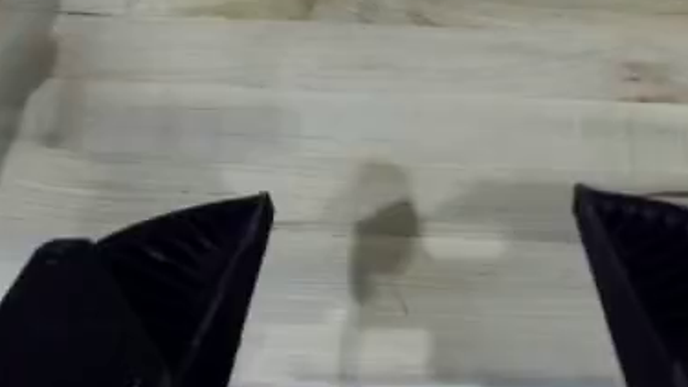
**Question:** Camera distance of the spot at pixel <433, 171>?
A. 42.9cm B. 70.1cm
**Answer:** A

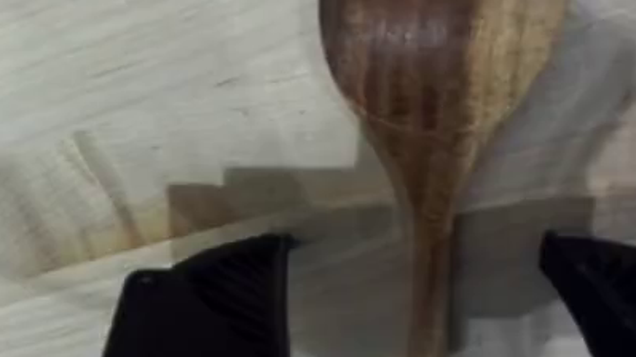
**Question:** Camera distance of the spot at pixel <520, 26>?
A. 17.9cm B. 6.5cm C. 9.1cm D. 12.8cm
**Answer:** A

